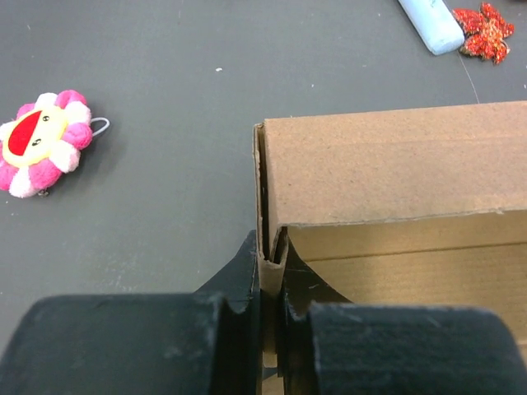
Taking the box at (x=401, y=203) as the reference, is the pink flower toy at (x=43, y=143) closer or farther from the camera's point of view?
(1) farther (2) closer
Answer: (1)
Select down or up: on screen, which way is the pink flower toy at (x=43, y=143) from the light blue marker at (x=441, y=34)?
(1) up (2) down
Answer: (2)
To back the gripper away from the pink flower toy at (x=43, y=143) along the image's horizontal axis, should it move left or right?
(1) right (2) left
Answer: (1)
